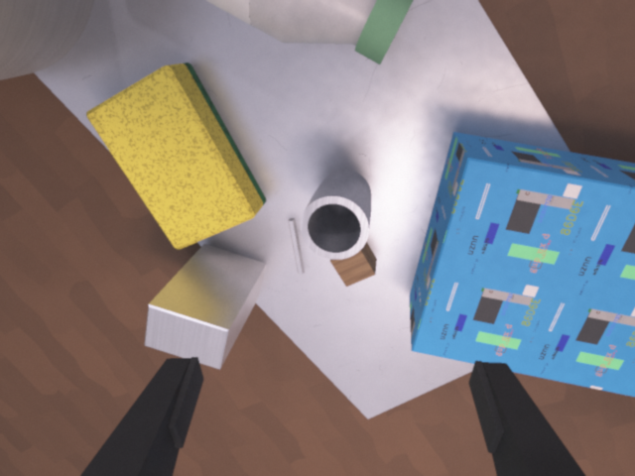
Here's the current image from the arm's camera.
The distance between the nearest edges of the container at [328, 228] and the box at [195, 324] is 0.055 meters.
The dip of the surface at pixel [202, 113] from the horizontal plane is 89°.
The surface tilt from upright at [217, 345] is 89°.
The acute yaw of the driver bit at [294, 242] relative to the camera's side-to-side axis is 82°.
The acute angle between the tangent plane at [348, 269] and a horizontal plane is 0°.
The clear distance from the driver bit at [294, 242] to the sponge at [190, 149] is 0.017 meters.
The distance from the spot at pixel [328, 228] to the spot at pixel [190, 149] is 0.084 meters.
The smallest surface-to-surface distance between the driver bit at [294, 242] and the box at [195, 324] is 0.020 meters.
